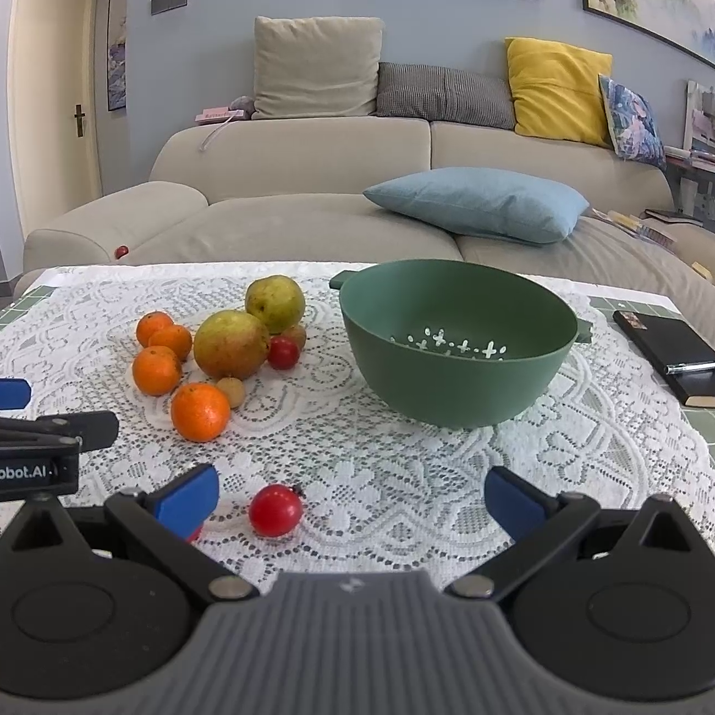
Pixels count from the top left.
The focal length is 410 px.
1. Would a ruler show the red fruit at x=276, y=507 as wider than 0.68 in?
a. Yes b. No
a. Yes
